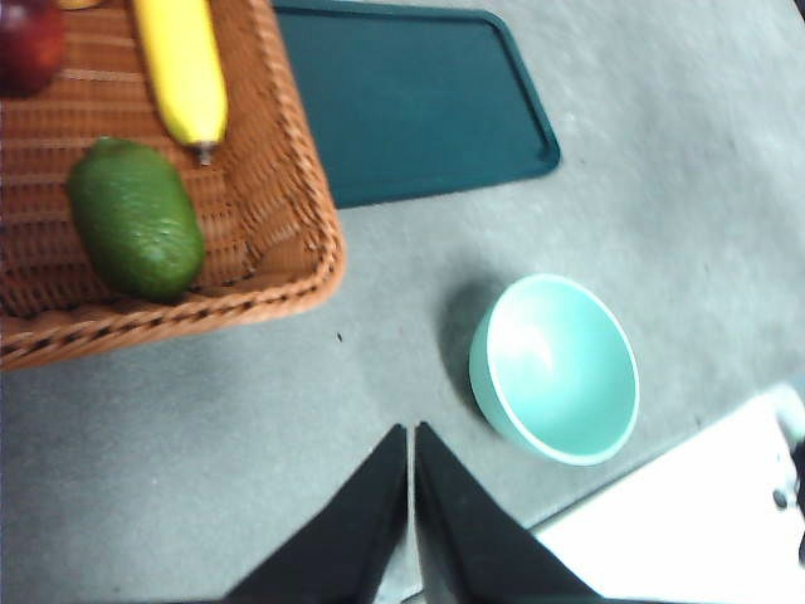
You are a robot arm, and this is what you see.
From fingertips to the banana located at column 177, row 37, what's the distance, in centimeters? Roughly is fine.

29 cm

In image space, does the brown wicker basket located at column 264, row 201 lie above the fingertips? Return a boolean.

true

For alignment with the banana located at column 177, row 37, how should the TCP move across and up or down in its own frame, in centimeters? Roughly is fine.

13 cm to the left / 10 cm up

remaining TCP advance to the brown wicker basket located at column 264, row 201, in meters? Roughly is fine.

0.22 m

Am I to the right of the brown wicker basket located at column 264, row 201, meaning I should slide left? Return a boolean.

true

